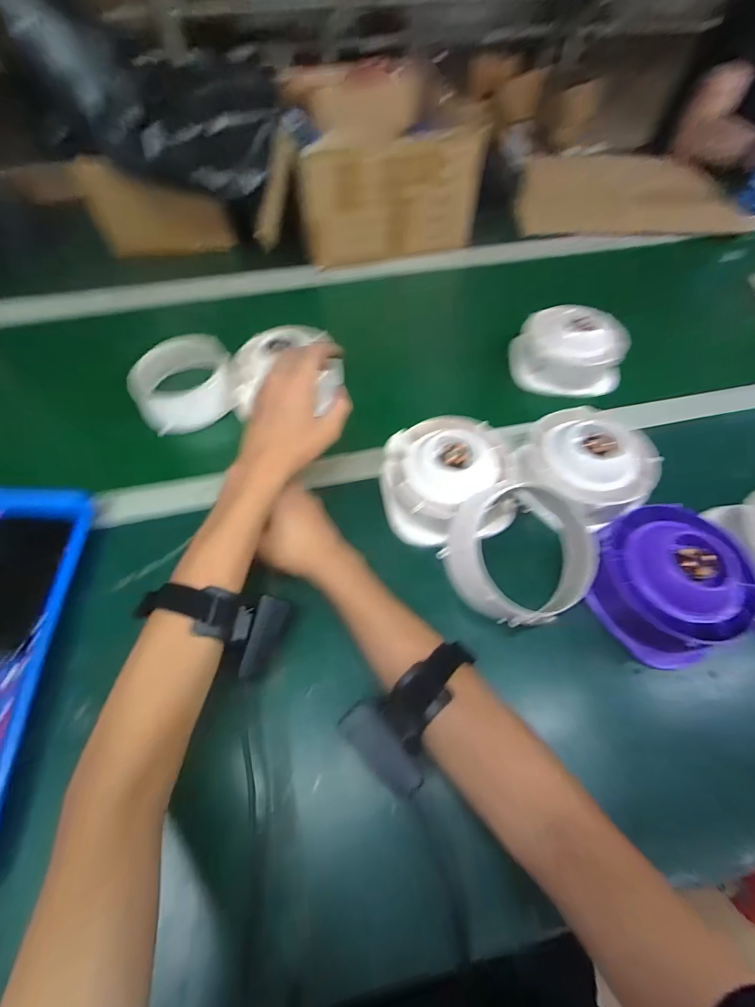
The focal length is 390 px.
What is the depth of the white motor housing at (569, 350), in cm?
56.2
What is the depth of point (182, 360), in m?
0.501
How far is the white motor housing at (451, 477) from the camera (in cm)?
42.0
